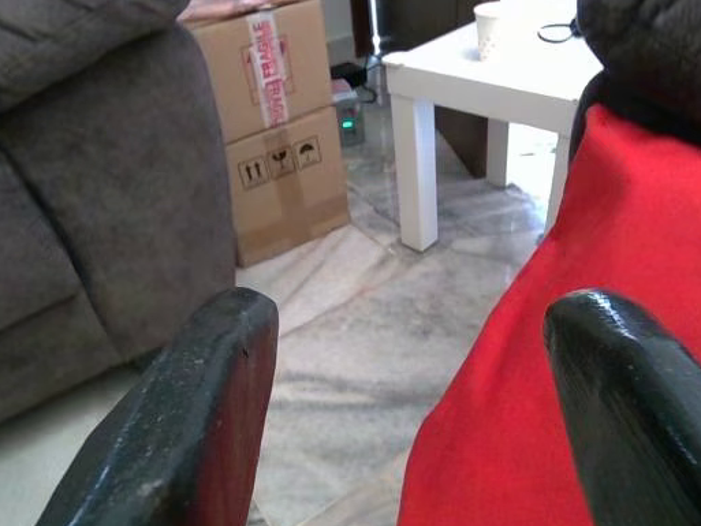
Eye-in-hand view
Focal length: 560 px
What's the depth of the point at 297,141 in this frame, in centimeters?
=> Approx. 94.1 cm.
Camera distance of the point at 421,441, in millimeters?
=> Approx. 360 mm.
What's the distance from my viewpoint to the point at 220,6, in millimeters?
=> Approx. 815 mm.
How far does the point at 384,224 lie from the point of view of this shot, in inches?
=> Approx. 41.5 in.
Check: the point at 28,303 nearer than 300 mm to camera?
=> No.
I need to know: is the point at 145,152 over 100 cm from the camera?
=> No.
